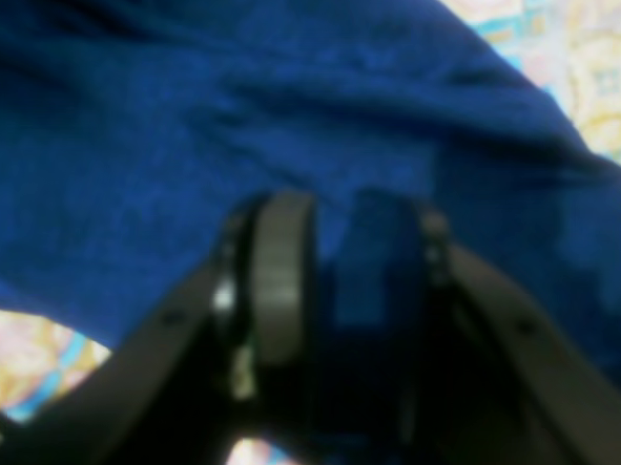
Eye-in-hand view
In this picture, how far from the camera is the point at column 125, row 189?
That's 0.179 meters.
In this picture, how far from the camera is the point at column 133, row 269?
That's 0.179 meters.
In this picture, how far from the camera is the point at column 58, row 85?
That's 0.180 meters.
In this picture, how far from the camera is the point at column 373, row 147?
That's 0.181 meters.
